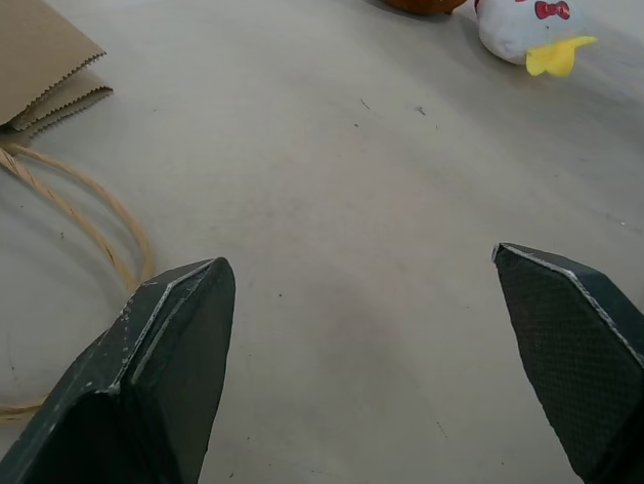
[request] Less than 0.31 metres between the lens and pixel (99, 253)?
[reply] Yep.
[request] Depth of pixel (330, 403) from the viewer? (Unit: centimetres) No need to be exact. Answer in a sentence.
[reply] The camera sees pixel (330, 403) at a depth of 12 centimetres.
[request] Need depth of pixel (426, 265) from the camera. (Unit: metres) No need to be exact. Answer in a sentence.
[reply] Seen from the camera, pixel (426, 265) lies at a depth of 0.16 metres.
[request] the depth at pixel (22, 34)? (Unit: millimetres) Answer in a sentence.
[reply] Pixel (22, 34) sits 165 millimetres from the camera.
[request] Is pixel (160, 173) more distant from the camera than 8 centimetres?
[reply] Yep.
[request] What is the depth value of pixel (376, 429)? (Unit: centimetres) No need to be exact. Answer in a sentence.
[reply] The camera sees pixel (376, 429) at a depth of 12 centimetres.
